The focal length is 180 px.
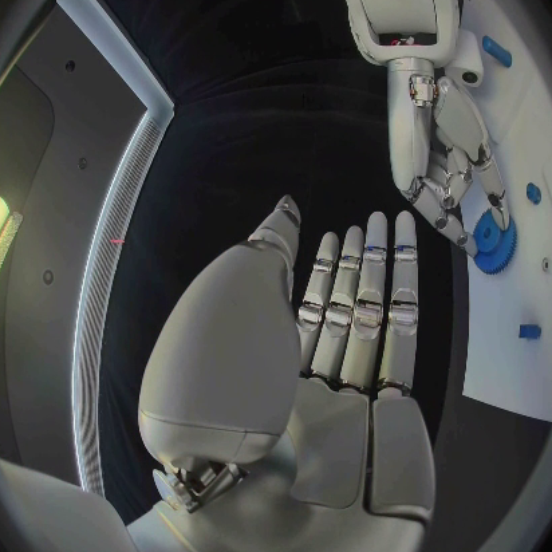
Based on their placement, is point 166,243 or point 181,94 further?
point 181,94

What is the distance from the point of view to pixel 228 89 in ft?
3.228

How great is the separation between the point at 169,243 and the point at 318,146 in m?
0.779

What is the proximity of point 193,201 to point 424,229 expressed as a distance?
3.177 ft

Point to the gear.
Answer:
(493, 241)

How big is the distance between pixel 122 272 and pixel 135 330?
399 mm

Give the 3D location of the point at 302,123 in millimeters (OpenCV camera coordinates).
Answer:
(117, -534, 695)

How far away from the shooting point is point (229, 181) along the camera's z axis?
0.760 m

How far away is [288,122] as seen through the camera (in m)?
0.722

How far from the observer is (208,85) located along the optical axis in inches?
42.51

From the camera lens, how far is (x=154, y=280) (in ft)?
2.678

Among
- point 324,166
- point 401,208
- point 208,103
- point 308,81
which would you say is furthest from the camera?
point 208,103

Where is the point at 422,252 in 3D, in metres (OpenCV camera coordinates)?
(0.456, -0.055, 0.462)

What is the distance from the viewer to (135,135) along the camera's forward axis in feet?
3.394

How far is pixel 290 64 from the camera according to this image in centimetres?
83.1

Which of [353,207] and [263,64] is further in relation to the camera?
[263,64]

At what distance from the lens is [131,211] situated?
42.34 inches

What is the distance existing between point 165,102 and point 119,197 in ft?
2.799
